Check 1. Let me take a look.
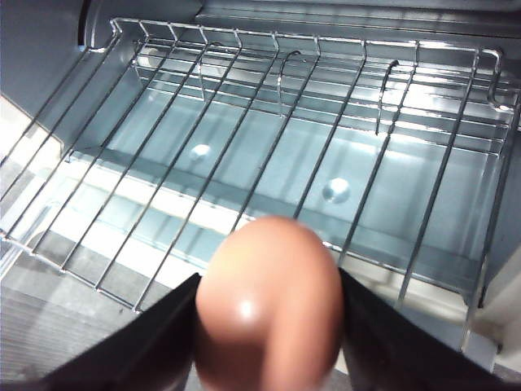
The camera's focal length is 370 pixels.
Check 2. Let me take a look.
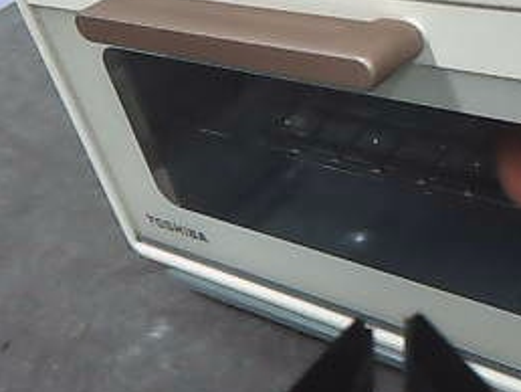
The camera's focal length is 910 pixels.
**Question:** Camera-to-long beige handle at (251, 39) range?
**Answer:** 28.5 centimeters

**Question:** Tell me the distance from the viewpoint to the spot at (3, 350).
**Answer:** 50.8 centimeters

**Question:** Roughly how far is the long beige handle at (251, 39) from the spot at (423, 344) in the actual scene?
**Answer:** 18.8 centimeters

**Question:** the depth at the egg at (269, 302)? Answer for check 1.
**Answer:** 8.6 centimeters

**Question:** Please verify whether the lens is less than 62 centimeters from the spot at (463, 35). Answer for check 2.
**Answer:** yes

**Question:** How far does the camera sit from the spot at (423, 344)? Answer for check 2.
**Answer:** 11.1 centimeters

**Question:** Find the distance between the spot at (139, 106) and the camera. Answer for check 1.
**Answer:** 29.3 centimeters

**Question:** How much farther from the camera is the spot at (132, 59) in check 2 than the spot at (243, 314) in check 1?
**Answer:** 32.4 centimeters

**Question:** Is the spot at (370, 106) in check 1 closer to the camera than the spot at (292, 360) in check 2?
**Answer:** yes

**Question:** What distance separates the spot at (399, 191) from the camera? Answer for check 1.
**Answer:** 20.1 centimeters

